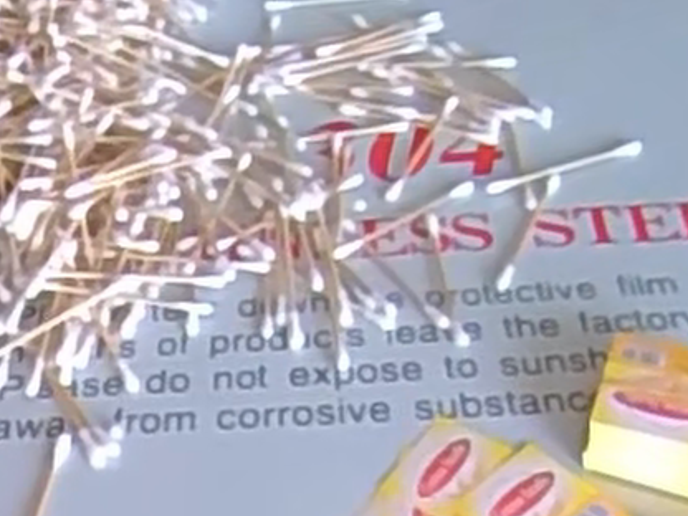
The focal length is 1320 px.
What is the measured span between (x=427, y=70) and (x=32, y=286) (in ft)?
0.722

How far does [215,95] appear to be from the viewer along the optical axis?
1.946 feet

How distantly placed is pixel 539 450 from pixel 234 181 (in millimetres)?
177

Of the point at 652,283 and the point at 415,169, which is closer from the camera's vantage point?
the point at 652,283

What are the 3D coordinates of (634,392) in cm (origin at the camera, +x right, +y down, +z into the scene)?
(9.5, 4.4, 43.8)

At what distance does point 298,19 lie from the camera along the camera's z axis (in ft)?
2.160

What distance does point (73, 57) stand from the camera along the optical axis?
1.849ft

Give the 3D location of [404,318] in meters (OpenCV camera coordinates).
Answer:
(0.023, 0.023, 0.497)

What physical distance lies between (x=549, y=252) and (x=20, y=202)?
0.677 ft

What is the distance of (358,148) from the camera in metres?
0.577

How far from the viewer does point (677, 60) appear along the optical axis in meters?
0.713

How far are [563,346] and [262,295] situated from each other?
0.114m

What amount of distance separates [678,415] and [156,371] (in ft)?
0.601

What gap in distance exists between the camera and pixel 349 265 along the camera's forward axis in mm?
517

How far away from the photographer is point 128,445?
0.458 metres

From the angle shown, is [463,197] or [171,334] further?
[463,197]

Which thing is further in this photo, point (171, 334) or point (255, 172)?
point (255, 172)

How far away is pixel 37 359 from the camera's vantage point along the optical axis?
479 mm

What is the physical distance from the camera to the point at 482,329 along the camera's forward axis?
49.1 centimetres

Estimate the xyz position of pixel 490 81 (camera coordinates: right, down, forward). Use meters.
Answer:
(0.067, -0.081, 0.608)

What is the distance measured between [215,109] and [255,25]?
0.294 ft
